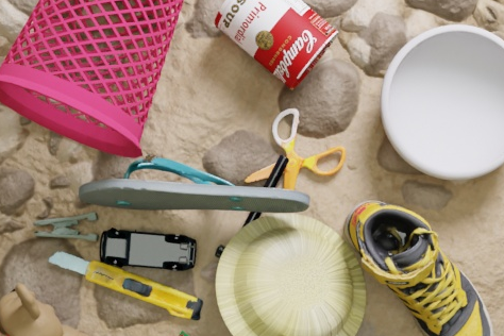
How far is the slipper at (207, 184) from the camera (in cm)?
110.5
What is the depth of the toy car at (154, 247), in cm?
114.8
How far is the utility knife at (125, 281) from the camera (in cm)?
116.0
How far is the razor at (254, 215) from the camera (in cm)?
115.2
